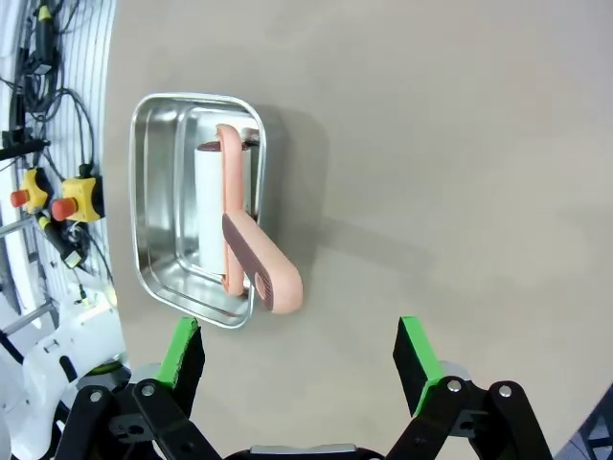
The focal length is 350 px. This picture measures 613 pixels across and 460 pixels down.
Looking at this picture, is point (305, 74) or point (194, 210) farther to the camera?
point (194, 210)

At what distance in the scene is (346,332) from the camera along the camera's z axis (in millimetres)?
310

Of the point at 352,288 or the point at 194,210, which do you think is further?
the point at 194,210

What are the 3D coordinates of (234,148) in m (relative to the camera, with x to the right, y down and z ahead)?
(-0.050, -0.060, 0.228)

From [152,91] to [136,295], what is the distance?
25.0 cm

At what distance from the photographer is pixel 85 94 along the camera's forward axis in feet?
1.734

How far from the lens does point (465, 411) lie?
0.086m

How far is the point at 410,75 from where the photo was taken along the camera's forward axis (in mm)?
226

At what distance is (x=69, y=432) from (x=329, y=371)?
0.289m

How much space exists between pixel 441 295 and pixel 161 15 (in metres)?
0.369

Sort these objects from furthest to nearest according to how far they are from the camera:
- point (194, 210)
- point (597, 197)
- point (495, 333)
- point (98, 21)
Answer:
point (98, 21) → point (194, 210) → point (495, 333) → point (597, 197)

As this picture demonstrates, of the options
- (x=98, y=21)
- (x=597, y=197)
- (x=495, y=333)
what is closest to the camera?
(x=597, y=197)

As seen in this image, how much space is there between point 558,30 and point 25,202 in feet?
3.066

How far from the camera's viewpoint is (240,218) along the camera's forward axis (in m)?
0.222

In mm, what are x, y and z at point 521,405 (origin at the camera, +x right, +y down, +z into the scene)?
(62, 50, 79)

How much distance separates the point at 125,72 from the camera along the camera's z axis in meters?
0.309

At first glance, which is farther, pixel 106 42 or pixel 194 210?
pixel 106 42

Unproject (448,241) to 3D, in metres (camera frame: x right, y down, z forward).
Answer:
(0.109, 0.004, 0.253)

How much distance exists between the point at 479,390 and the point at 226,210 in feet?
0.630

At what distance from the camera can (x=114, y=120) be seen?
33.3cm

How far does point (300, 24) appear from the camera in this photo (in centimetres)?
24.0

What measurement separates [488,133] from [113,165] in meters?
0.377

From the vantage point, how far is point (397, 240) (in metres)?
0.267
